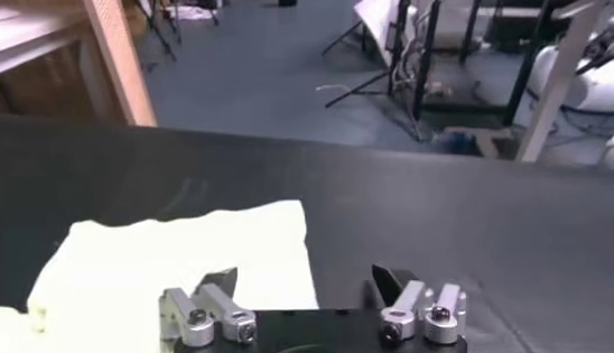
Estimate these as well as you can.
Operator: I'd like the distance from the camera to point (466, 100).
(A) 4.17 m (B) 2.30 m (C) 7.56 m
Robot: B
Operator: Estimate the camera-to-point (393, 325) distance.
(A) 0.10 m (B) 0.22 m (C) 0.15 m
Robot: C
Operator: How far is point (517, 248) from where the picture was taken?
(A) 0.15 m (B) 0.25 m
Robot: B
